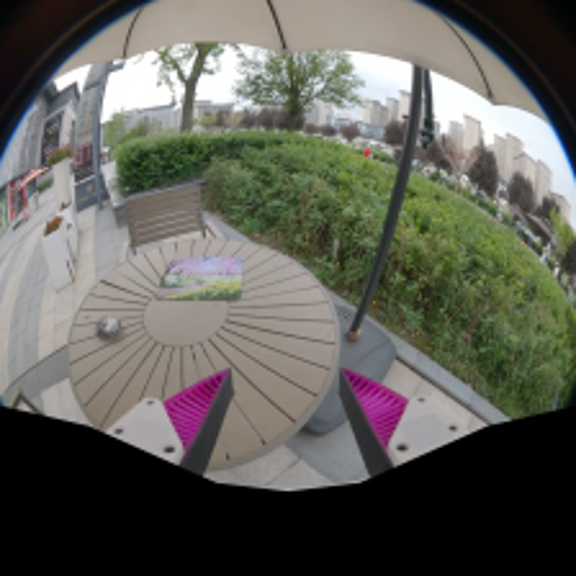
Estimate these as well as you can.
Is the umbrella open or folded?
Open overhead
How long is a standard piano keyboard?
A standard 88-key piano keyboard is about 1.2 metres long.
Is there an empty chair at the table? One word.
Yes
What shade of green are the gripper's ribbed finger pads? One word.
Magenta
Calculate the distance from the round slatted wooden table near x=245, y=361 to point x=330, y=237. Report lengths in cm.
Roughly 174 centimeters
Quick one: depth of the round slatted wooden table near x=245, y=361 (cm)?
Roughly 48 centimeters
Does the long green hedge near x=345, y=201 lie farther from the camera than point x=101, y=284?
Yes
